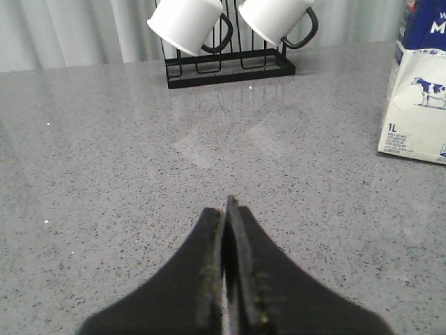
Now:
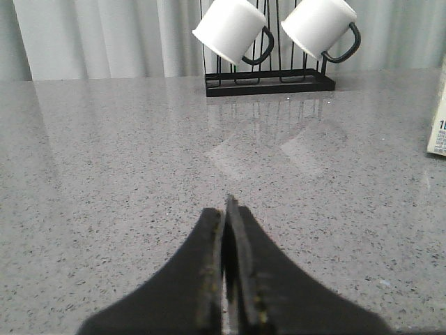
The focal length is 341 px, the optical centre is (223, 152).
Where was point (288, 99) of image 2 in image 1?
[251, 88]
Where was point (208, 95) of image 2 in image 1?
[169, 86]
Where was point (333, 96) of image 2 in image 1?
[294, 82]
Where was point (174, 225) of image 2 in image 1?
[142, 254]
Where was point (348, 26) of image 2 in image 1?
[305, 12]
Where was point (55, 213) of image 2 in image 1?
[22, 249]
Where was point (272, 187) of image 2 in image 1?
hidden
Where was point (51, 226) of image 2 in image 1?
[20, 265]
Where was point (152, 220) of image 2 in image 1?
[120, 250]
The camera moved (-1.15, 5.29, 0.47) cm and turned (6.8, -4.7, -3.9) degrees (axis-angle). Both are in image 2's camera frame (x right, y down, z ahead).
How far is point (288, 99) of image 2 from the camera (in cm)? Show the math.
Match in image 1: (251, 88)
Lens distortion: small
Corrected for the turn = (251, 88) rotated by (-6.8, 4.7, 3.9) degrees = (282, 132)
Disparity in y = 132 - 99 = 33 px
Pixels from centre = 132 - 152 = -20 px
Depth = (focal length * move down - pixels from centre * move ahead) / disparity = (341 * 5.29 - (-20) * 0.47) / 33 = (1803.89 - (-9.4)) / 33 = 1813.29 / 33 = 54.9 cm
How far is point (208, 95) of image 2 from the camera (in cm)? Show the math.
Match in image 1: (169, 86)
Lens distortion: small
Corrected for the turn = (169, 86) rotated by (-6.8, 4.7, 3.9) degrees = (201, 125)
Disparity in y = 125 - 95 = 30 px
Pixels from centre = 125 - 152 = -27 px
Depth = (focal length * move down - pixels from centre * move ahead) / disparity = (341 * 5.29 - (-27) * 0.47) / 30 = (1803.89 - (-12.69)) / 30 = 1816.58 / 30 = 60.6 cm
